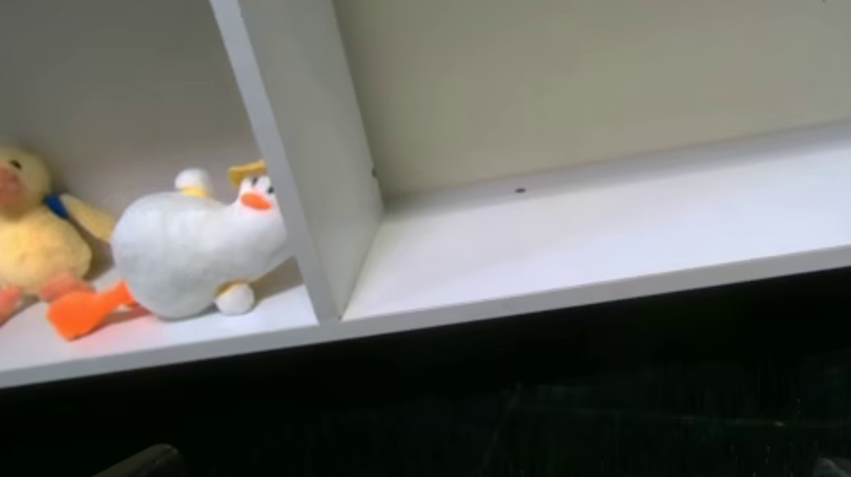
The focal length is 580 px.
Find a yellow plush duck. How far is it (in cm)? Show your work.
Pixel: (32, 244)
Endpoints: (8, 318), (44, 165)
Size in the image = √((44 − 8)² + (318 − 165)²) = 157 px
Physical size ≈ 11.6 cm
Depth = focal length × physical size / size in the image = 580 × 11.6 / 157 = 42.9 cm
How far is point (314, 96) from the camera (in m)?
0.332
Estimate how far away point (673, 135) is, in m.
0.470
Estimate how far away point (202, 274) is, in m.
0.335
